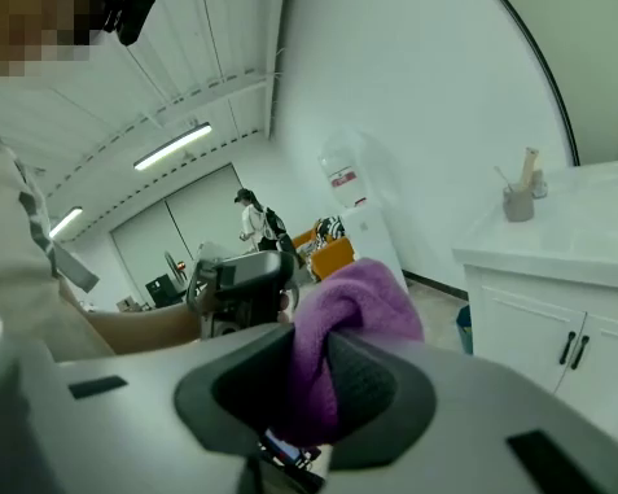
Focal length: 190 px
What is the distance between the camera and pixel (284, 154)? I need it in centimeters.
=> 341.7 centimeters.
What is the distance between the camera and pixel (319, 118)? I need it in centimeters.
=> 169.6 centimeters.
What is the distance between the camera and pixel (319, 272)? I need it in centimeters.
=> 207.9 centimeters.
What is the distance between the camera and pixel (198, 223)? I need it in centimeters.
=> 365.6 centimeters.
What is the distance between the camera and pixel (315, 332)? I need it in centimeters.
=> 10.0 centimeters.
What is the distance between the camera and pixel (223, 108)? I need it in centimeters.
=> 227.2 centimeters.
